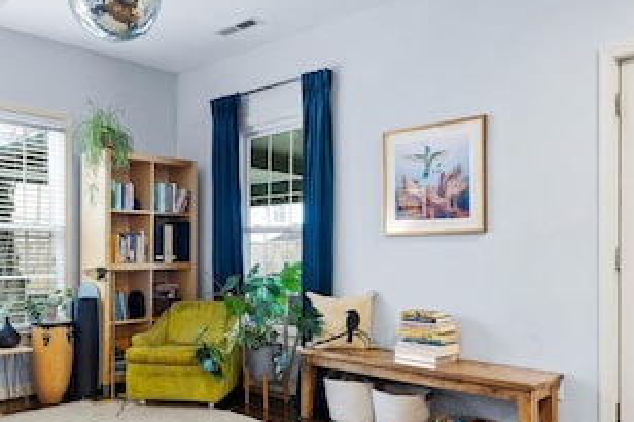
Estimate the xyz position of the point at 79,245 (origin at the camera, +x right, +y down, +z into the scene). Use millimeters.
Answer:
(-1996, 293, 4801)

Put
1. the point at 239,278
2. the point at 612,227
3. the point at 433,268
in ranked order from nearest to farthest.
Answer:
the point at 612,227
the point at 433,268
the point at 239,278

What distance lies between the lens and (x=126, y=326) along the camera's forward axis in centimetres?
477

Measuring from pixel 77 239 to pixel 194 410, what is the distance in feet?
5.79

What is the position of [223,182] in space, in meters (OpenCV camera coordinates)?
(-0.82, -0.24, 5.10)

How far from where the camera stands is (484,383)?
10.7ft

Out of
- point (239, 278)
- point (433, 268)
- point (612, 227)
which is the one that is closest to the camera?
point (612, 227)

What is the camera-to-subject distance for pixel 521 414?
3.19 metres

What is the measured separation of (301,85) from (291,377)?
2.23 m

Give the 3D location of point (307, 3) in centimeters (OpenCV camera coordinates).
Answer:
(-9, -141, 425)

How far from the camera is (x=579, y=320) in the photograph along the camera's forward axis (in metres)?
3.45

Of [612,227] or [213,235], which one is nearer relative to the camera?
[612,227]

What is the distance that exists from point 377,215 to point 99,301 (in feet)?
7.30

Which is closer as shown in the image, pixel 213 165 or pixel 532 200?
pixel 532 200

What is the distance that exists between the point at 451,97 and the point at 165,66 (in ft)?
8.98

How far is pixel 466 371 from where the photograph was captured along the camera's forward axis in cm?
343

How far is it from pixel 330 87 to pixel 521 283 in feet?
6.37

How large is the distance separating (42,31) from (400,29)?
2.68 meters

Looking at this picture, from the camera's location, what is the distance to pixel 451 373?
3.40 m

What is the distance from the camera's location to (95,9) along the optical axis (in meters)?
2.71

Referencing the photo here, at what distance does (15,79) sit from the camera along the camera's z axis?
4.45 metres

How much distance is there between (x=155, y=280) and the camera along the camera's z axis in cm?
512

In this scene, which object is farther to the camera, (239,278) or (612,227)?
(239,278)
